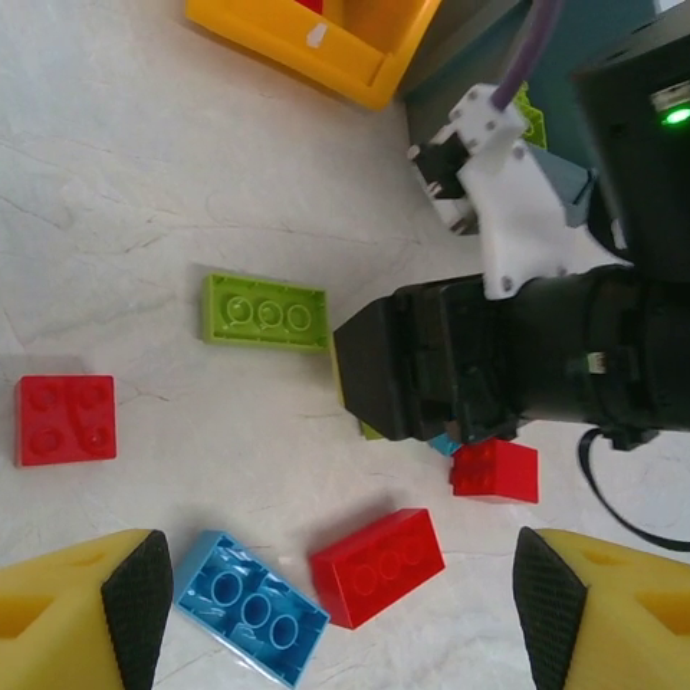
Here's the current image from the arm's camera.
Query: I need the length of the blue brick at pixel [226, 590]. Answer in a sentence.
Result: It's 6.5 cm long.
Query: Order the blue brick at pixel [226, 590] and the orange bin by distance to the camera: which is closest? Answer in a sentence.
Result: The blue brick is nearer.
